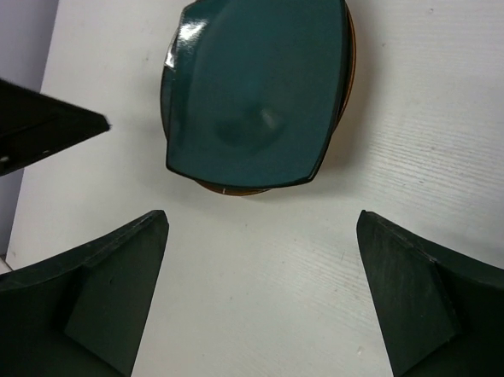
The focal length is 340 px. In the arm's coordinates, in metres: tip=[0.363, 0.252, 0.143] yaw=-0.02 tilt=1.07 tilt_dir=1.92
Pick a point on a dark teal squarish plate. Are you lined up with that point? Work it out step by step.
Dark teal squarish plate: at (256, 67)
Going straight down, the gripper lands at: (360, 211)
Error right in the image ≈ -0.072 m
Error up in the image ≈ 0.124 m
Image right, in the arm's axes = (cos(yaw), sin(yaw)) = (cos(-0.02), sin(-0.02)) = (1.000, -0.020)
Image up, in the arm's axes = (-sin(yaw), cos(yaw)) = (0.020, 1.000)
Move = error right × image right + error up × image up = -0.072 × (1.000, -0.020) + 0.124 × (0.020, 1.000) = (-0.070, 0.125) m
Goal = tip + move = (0.363, 0.252) + (-0.070, 0.125) = (0.293, 0.377) m
Distance to move = √((-0.070)² + 0.125²) = 0.143 m
Lined up (within 0.02 m)? 0.143 ≥ 0.02, so no
